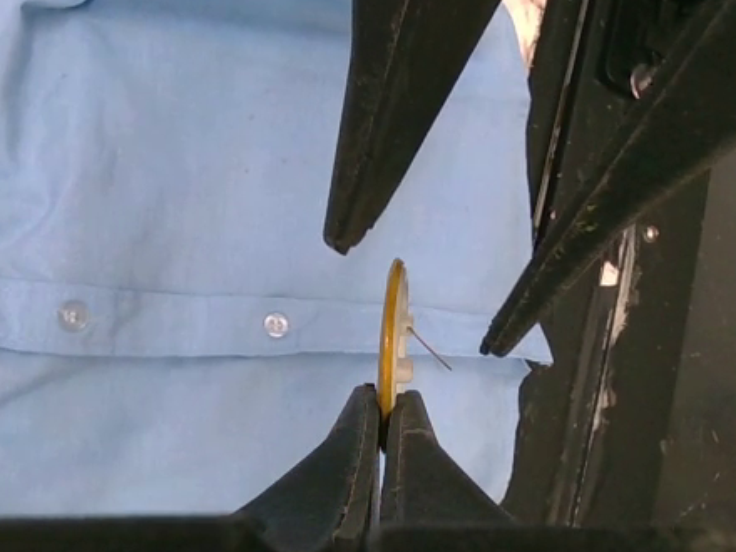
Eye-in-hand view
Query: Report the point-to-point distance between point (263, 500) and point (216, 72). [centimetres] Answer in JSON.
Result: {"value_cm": 27.4}
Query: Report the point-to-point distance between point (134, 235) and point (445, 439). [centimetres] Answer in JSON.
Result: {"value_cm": 18.6}
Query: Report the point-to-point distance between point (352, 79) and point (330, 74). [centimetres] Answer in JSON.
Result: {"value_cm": 25.3}
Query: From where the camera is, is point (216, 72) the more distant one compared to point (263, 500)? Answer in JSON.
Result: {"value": true}
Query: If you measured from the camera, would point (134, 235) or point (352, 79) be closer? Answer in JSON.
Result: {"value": "point (352, 79)"}
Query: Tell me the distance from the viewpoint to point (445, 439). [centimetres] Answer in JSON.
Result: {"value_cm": 34.8}
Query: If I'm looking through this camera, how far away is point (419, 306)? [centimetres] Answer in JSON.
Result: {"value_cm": 34.4}
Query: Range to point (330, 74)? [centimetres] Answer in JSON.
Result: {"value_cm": 34.4}
